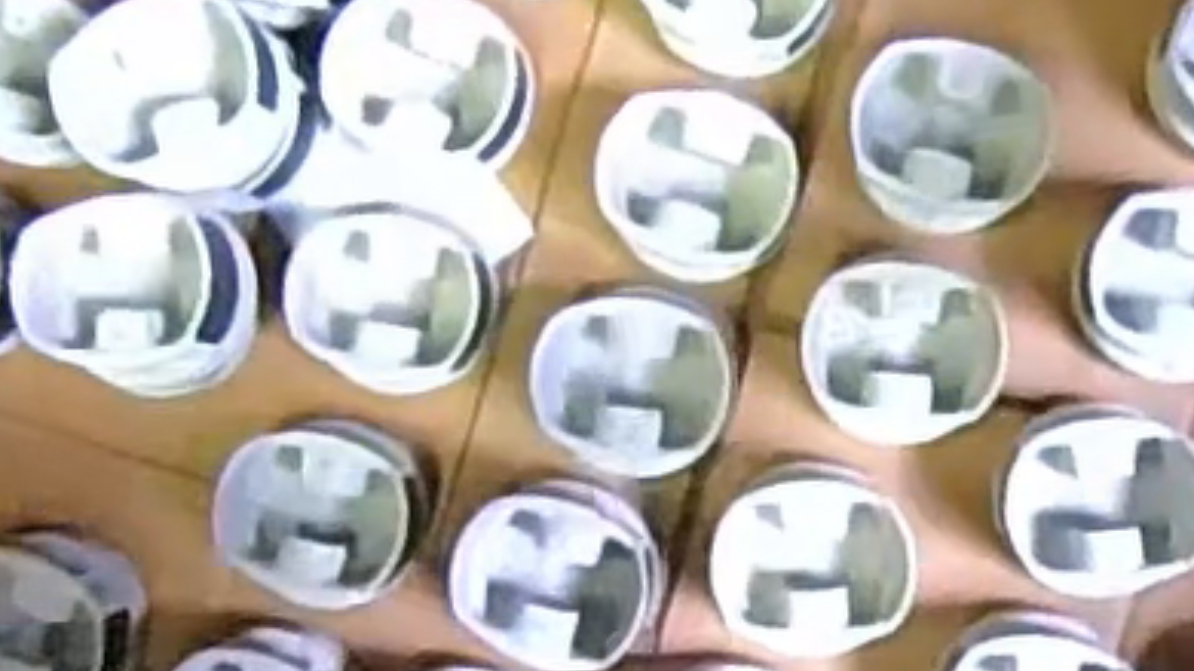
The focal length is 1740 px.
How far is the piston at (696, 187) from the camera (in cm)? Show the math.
Endpoints: (589, 186), (800, 186)
Physical size ≈ 8.4 cm
Size in the image = 800 − 589 = 211 px
Depth = focal length × physical size / size in the image = 1740 × 8.4 / 211 = 69.3 cm
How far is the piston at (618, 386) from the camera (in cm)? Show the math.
Endpoints: (525, 386), (736, 386)
Physical size ≈ 8.4 cm
Size in the image = 736 − 525 = 211 px
Depth = focal length × physical size / size in the image = 1740 × 8.4 / 211 = 69.3 cm
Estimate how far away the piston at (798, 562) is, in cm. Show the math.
Endpoints: (704, 558), (918, 558)
Physical size ≈ 8.4 cm
Size in the image = 918 − 704 = 214 px
Depth = focal length × physical size / size in the image = 1740 × 8.4 / 214 = 68.3 cm
